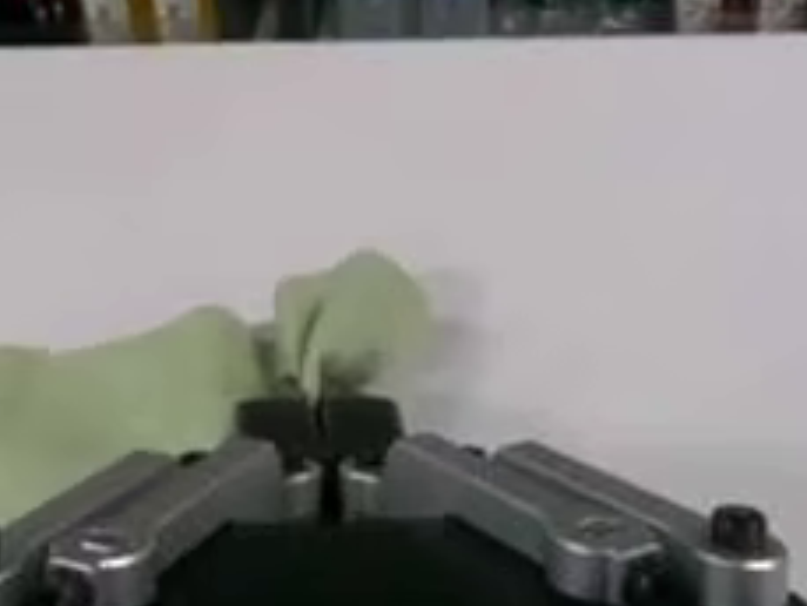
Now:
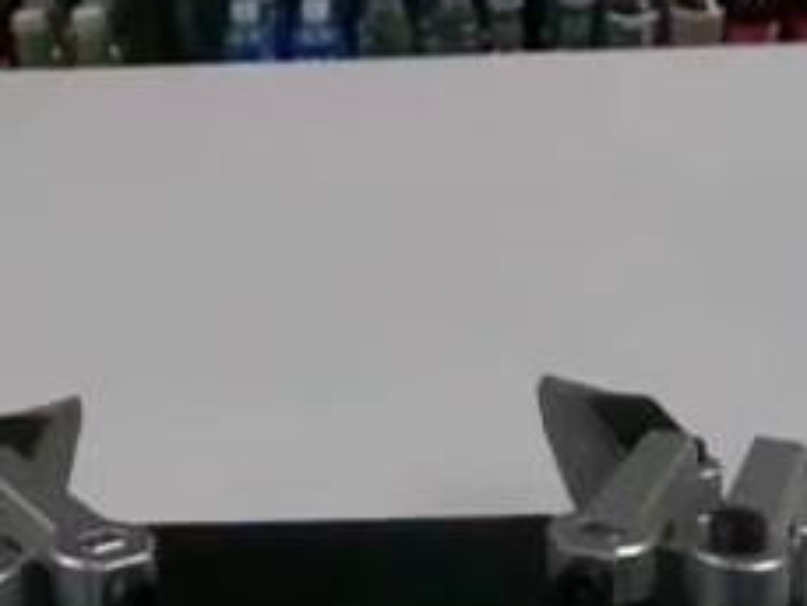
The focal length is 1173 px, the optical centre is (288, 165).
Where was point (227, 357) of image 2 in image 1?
out of view
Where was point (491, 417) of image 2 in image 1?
out of view
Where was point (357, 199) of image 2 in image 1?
[694, 455]
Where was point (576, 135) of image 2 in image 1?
out of view
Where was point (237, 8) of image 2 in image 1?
out of view
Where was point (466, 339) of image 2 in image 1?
out of view
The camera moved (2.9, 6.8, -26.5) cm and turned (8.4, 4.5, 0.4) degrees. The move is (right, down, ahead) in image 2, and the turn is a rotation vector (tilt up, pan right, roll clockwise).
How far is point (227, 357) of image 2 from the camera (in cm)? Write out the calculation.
Match in image 1: out of view, so can't triangulate
Depth ≈ 38.5 cm
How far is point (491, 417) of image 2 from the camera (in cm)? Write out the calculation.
Match in image 1: out of view, so can't triangulate
Depth ≈ 35.0 cm
